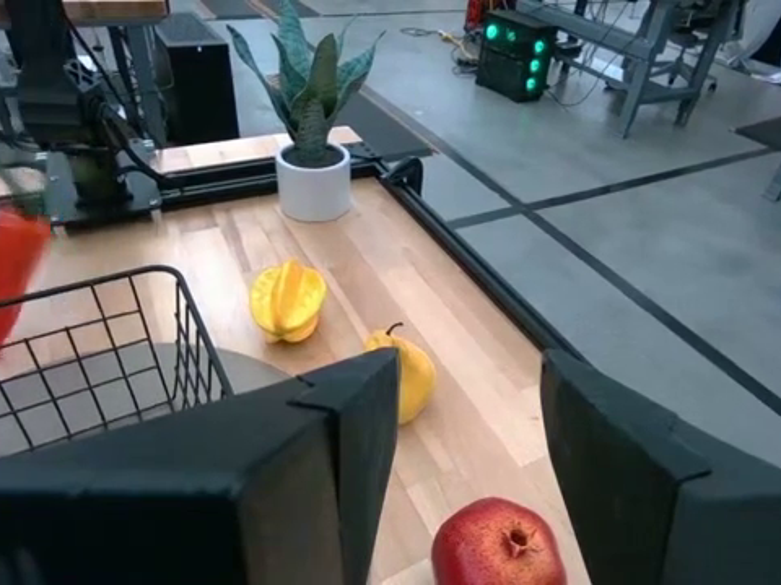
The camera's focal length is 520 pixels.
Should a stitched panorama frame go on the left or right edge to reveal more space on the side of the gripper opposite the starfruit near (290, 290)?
right
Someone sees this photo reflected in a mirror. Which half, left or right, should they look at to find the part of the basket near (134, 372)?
right
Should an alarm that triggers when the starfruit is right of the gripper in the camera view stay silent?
yes
